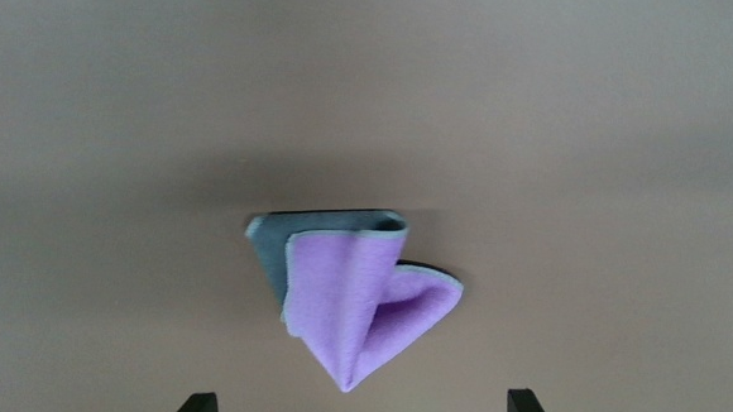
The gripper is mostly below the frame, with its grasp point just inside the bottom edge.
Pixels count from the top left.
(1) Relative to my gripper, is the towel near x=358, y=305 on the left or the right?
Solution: Left
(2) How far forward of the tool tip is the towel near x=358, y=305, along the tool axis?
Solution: 18.2 cm
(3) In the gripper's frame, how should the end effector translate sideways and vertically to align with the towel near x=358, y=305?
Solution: Left by 1.6 cm, down by 2.2 cm
